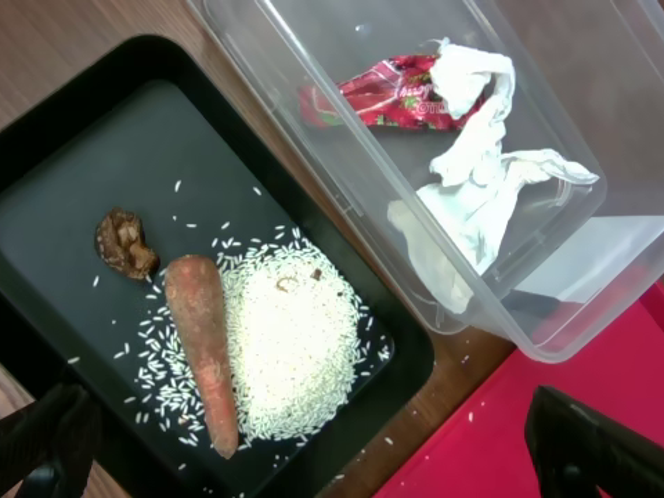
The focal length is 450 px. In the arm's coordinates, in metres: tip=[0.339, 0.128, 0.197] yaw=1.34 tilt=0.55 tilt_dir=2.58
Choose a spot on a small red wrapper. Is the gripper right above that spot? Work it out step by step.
Small red wrapper: pixel (374, 101)
Going straight down, the gripper lands at: (249, 321)
Offset right in the image ≈ 0.081 m
Offset up in the image ≈ 0.149 m
Image right, in the arm's axes = (cos(yaw), sin(yaw)) = (cos(1.34), sin(1.34)) = (0.229, 0.973)
Image up, in the arm's axes = (-sin(yaw), cos(yaw)) = (-0.973, 0.229)
Move = offset right × image right + offset up × image up = 0.081 × (0.229, 0.973) + 0.149 × (-0.973, 0.229) = (-0.126, 0.113) m
Goal = tip + move = (0.339, 0.128) + (-0.126, 0.113) = (0.213, 0.241) m
Length of the move = √((-0.126)² + 0.113²) = 0.169 m
Lined up (within 0.02 m)? 0.169 ≥ 0.02, so no
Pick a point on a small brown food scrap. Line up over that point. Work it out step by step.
Small brown food scrap: pixel (125, 242)
Going straight down, the gripper lands at: (249, 321)
Offset right in the image ≈ -0.075 m
Offset up in the image ≈ 0.048 m
Image right, in the arm's axes = (cos(yaw), sin(yaw)) = (cos(1.34), sin(1.34)) = (0.229, 0.973)
Image up, in the arm's axes = (-sin(yaw), cos(yaw)) = (-0.973, 0.229)
Move = offset right × image right + offset up × image up = -0.075 × (0.229, 0.973) + 0.048 × (-0.973, 0.229) = (-0.064, -0.062) m
Goal = tip + move = (0.339, 0.128) + (-0.064, -0.062) = (0.275, 0.066) m
Length of the move = √((-0.064)² + (-0.062)²) = 0.089 m
Lined up before the move (within 0.02 m)? 0.089 ≥ 0.02, so no
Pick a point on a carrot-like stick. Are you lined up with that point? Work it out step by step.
Carrot-like stick: pixel (205, 345)
Going straight down, the gripper lands at: (249, 321)
Offset right in the image ≈ -0.027 m
Offset up in the image ≈ -0.012 m
Image right, in the arm's axes = (cos(yaw), sin(yaw)) = (cos(1.34), sin(1.34)) = (0.229, 0.973)
Image up, in the arm's axes = (-sin(yaw), cos(yaw)) = (-0.973, 0.229)
Move = offset right × image right + offset up × image up = -0.027 × (0.229, 0.973) + (-0.012) × (-0.973, 0.229) = (0.005, -0.029) m
Goal = tip + move = (0.339, 0.128) + (0.005, -0.029) = (0.344, 0.099) m
Length of the move = √(0.005² + (-0.029)²) = 0.029 m
Lined up (within 0.02 m)? 0.029 ≥ 0.02, so no
